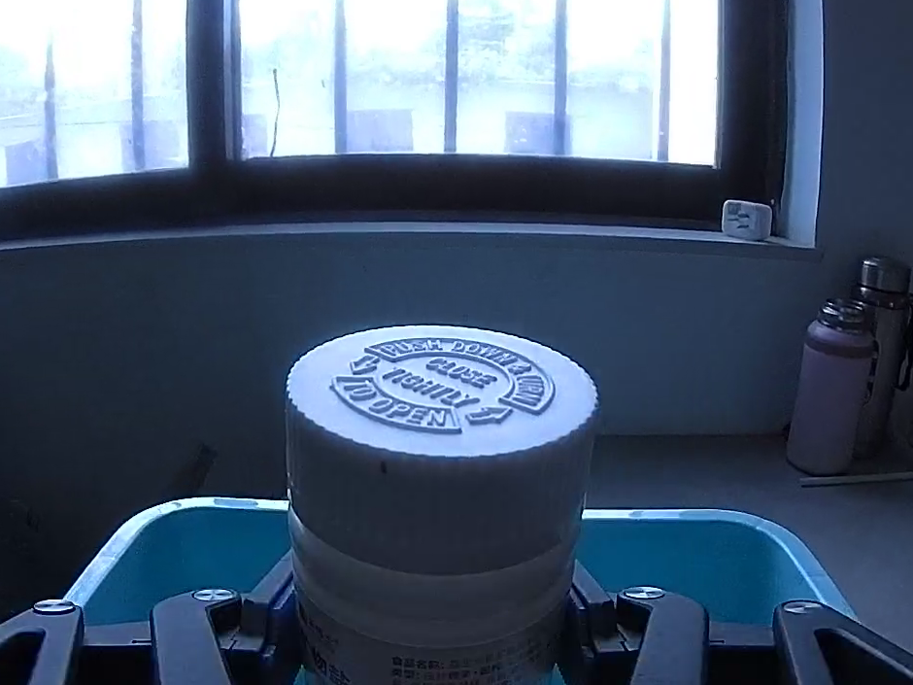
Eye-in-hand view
Should the robot plan a narrower path for the white lid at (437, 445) than for the pink bottle at (836, 358)?
a) yes
b) no
-> a) yes
Which way, right or left, would the white lid travel in the picture if someone kicked it straight at the pink bottle at (836, 358)?
a) right
b) left
-> a) right
With +z pointing forward from the camera, does the white lid have the lesser z coordinate compared with the pink bottle at (836, 358)?
a) no
b) yes
-> b) yes
If the pink bottle at (836, 358) were shoved straight toward the white lid, which way would it slide in the camera's view, right or left?
a) left
b) right
-> a) left
If a camera's view just spans the white lid, would the pink bottle at (836, 358) at that same distance fit inside it too?
a) yes
b) no
-> b) no
If the two were slid sideways, each keeping its distance from the camera, until they overlapped in the picture, which of the pink bottle at (836, 358) or the white lid would be partly hidden?
a) the pink bottle
b) the white lid
-> a) the pink bottle
